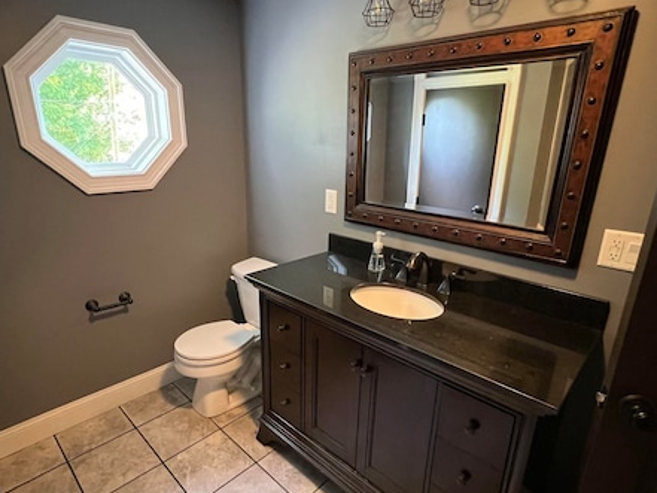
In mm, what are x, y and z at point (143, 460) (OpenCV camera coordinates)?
(-870, 1012, 1723)

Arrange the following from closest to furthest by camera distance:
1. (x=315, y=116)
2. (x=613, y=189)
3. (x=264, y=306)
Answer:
1. (x=613, y=189)
2. (x=264, y=306)
3. (x=315, y=116)

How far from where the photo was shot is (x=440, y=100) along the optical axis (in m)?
1.52

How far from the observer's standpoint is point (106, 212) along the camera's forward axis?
6.18 feet

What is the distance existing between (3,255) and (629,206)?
7.82 feet

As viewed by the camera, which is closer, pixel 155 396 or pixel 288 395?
pixel 288 395

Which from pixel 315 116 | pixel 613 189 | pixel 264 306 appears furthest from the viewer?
pixel 315 116

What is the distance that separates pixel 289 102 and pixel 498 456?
1.82 metres

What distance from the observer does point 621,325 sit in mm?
791

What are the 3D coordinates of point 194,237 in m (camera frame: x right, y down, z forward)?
(-0.80, -0.05, 2.24)

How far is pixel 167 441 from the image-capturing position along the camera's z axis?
1.84m

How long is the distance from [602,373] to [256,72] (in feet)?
7.00

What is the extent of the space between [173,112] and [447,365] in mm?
1827

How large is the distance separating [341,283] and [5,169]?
1496mm

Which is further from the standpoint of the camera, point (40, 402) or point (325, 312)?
point (40, 402)

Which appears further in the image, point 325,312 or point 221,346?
point 221,346

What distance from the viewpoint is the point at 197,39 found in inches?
80.1

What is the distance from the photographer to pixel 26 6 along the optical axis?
152 centimetres

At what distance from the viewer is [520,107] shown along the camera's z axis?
1333mm

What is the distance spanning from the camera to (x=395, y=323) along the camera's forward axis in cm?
125

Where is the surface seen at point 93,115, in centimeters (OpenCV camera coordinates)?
(-118, -65, 189)

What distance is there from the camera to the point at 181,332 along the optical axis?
90.4 inches

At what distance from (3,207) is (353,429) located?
173 centimetres
